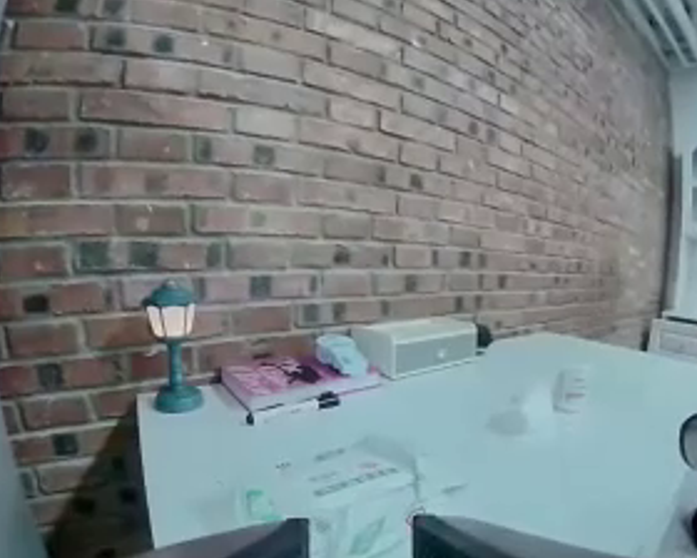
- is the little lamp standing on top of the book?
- no, it's beside it
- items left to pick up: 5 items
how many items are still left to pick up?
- there are 5 items left to pick up.
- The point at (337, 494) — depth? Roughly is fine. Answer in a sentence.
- It's 26 cm away.
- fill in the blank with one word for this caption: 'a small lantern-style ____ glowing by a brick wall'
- lamp
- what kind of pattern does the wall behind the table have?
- rows of bricks
